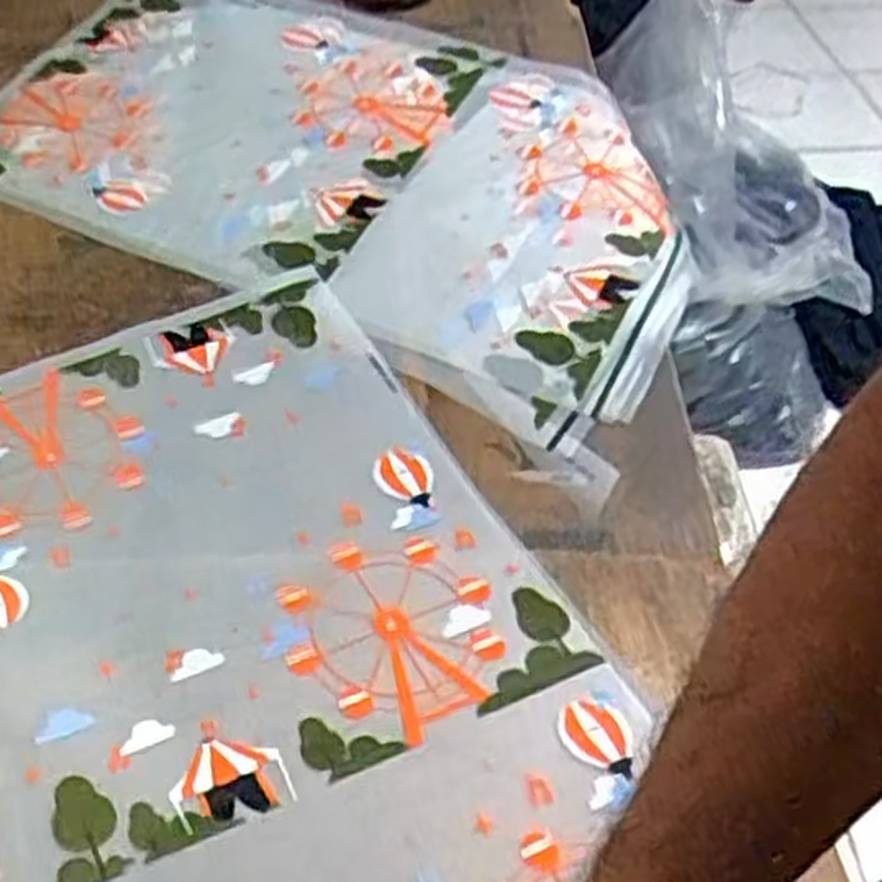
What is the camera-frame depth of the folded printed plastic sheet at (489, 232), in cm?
84.4
